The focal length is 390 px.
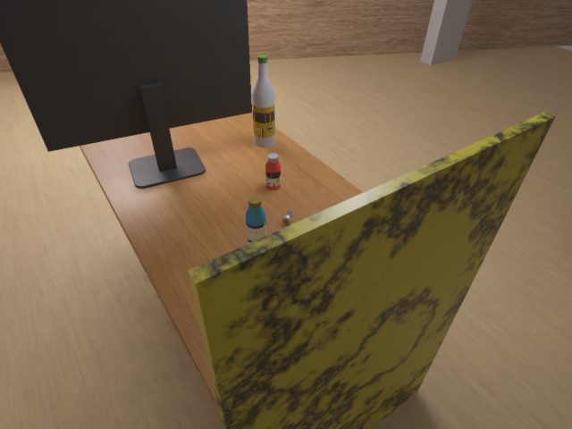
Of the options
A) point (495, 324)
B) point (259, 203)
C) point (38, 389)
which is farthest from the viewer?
point (495, 324)

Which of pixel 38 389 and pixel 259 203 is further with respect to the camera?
pixel 38 389

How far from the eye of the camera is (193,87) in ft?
3.71

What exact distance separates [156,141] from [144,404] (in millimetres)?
861

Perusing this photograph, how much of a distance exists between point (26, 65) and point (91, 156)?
16.12 inches

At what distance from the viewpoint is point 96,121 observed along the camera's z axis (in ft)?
3.52

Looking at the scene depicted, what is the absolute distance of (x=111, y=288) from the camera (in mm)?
1654

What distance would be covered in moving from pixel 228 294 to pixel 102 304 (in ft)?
4.55

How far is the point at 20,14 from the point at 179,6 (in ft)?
1.16

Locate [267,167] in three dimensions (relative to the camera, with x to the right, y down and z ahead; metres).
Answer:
(-0.053, -0.136, 1.129)

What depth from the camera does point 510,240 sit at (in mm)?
1912

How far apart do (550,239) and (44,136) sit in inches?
85.55

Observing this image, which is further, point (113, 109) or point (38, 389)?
point (38, 389)

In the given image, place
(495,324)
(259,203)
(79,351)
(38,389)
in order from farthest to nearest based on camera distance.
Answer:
(495,324)
(79,351)
(38,389)
(259,203)

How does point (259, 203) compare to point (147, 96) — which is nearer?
point (259, 203)

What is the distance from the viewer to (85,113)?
3.438 feet

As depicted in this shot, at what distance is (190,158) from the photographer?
1.28 metres

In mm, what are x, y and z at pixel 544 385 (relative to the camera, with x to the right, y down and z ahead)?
(904, 598, 1356)

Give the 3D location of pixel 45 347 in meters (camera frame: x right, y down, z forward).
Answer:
(-0.894, 0.492, 1.440)

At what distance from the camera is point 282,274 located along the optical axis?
1.511 ft

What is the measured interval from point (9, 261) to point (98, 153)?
0.87 m

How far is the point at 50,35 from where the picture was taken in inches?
35.91

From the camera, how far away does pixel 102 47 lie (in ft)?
3.19
